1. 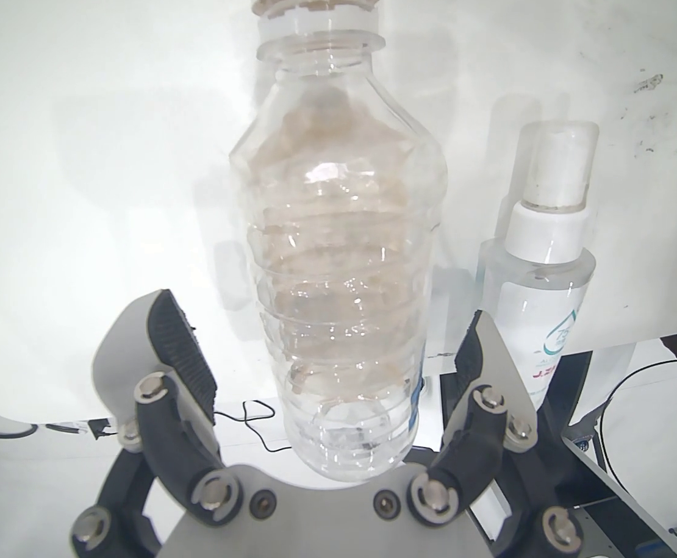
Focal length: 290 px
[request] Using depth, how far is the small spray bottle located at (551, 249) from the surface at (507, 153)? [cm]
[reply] 4 cm
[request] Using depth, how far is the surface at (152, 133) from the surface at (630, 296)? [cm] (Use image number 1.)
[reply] 25 cm
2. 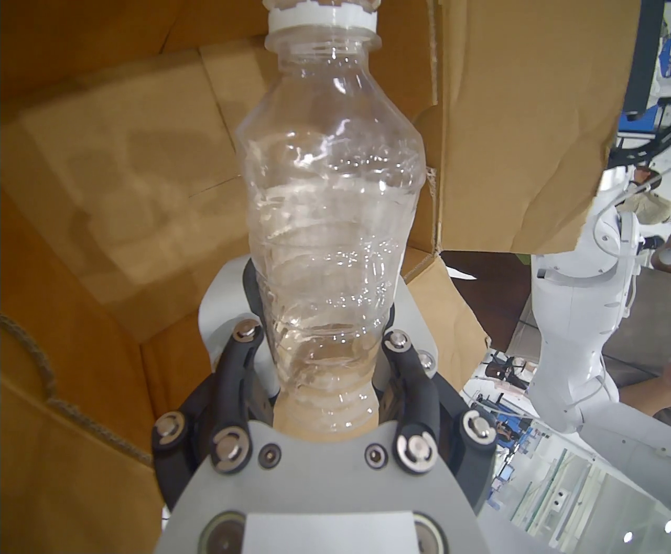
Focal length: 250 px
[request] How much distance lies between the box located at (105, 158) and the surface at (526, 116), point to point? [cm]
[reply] 33 cm
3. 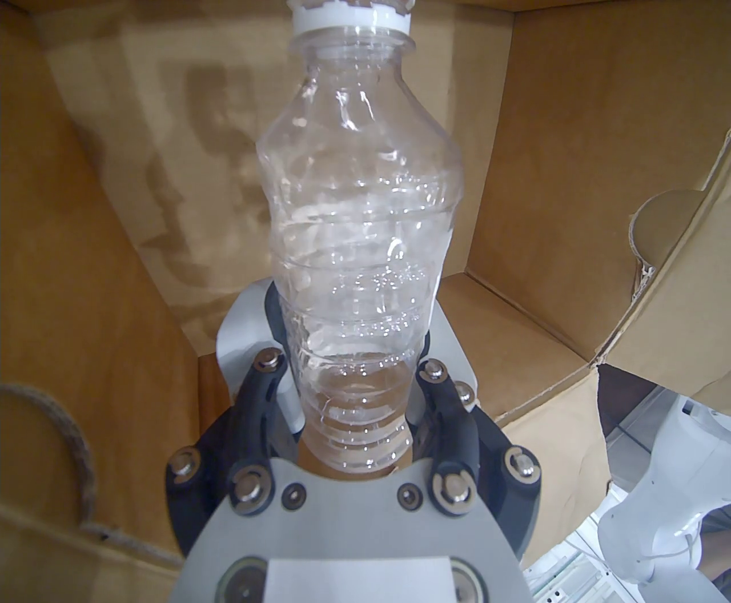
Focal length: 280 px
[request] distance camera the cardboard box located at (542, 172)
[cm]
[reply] 20 cm
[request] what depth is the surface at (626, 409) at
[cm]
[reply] 53 cm
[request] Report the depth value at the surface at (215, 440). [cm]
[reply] 8 cm
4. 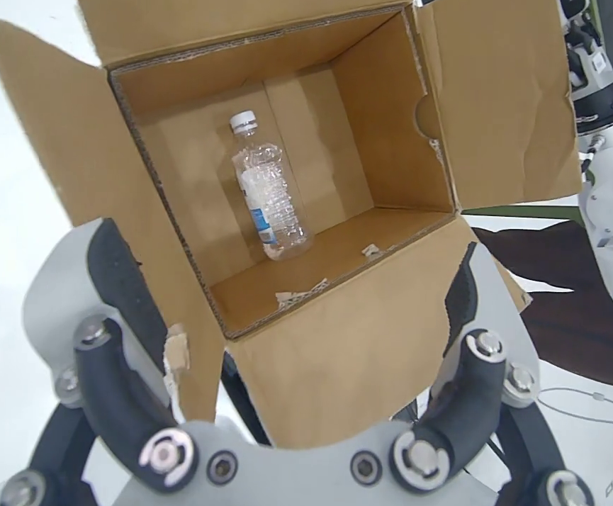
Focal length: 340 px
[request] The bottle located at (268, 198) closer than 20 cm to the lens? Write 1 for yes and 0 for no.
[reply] 0
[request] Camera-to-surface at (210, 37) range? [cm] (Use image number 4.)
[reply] 25 cm
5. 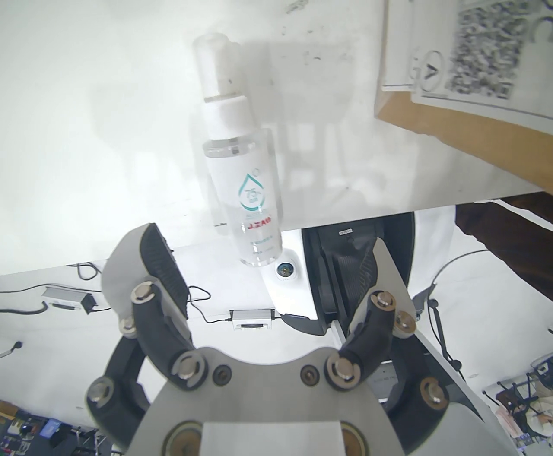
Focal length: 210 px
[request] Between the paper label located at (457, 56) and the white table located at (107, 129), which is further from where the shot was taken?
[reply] the white table
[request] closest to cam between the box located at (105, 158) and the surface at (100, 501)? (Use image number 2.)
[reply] the surface at (100, 501)
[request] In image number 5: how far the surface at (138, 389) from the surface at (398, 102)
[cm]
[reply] 17 cm
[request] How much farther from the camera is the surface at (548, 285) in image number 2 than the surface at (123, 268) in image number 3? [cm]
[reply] 19 cm
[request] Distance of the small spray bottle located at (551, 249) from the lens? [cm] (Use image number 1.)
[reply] 11 cm
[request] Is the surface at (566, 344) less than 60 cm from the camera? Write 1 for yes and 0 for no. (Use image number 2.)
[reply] 1
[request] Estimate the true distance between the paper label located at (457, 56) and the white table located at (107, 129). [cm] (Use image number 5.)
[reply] 19 cm
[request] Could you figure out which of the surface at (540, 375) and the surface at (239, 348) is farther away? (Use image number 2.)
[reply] the surface at (540, 375)
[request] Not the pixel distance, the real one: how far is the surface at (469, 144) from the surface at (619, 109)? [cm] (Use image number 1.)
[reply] 6 cm
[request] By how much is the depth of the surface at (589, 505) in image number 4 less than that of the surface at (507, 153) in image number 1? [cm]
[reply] 6 cm
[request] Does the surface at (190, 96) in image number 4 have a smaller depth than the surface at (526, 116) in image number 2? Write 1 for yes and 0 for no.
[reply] 0
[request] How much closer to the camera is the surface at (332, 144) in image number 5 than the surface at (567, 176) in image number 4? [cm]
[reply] 18 cm
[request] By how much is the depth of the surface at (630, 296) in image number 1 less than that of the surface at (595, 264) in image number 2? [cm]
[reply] 11 cm
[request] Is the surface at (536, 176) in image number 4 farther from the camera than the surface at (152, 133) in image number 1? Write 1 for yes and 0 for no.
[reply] 1
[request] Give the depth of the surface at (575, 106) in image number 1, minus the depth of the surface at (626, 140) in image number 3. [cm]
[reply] -4 cm
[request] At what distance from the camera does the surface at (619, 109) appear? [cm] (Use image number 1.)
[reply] 11 cm
